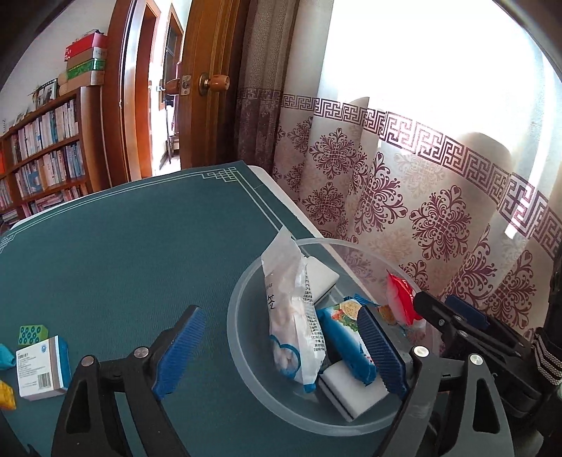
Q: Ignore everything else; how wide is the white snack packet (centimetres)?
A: About 3.8 cm across.
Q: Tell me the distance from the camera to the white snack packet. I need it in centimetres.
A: Close to 14.7 cm.
